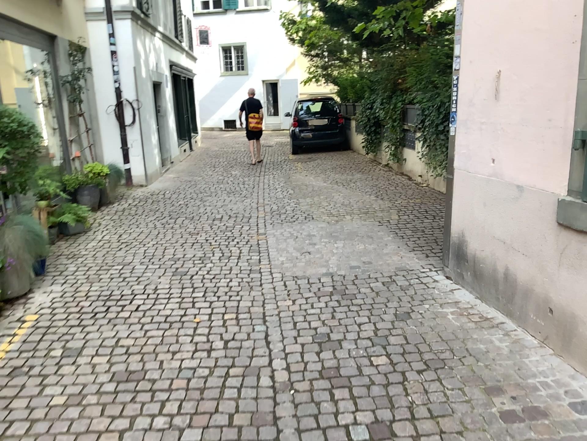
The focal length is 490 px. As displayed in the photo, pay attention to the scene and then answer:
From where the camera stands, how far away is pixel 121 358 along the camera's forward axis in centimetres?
288

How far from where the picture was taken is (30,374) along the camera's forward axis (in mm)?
2697

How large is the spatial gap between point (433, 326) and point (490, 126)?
4.43 ft

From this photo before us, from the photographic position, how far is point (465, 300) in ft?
11.4

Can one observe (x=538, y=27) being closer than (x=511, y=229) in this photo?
Yes

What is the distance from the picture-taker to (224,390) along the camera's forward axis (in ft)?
8.38

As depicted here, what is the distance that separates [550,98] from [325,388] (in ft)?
6.44

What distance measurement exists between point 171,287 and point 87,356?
1.15 metres

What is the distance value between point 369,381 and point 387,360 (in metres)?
0.23

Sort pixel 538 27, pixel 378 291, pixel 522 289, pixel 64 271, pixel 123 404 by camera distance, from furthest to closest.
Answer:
pixel 64 271
pixel 378 291
pixel 522 289
pixel 538 27
pixel 123 404

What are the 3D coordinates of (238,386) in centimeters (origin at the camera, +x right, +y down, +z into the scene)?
(-27, 88, 259)

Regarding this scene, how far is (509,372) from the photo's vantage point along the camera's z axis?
2.57 m

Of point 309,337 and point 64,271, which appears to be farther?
point 64,271

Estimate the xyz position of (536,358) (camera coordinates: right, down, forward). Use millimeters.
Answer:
(1366, 757, 2682)

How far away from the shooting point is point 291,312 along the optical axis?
11.4 ft

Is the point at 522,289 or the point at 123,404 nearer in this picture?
the point at 123,404

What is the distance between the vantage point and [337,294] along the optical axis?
374cm

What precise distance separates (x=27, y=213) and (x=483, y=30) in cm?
357

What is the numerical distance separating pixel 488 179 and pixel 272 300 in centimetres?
175

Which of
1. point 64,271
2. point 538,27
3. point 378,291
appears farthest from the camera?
point 64,271

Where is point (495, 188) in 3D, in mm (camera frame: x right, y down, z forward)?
(1347, -211, 3172)

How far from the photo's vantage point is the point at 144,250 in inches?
196

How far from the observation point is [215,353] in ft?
9.61
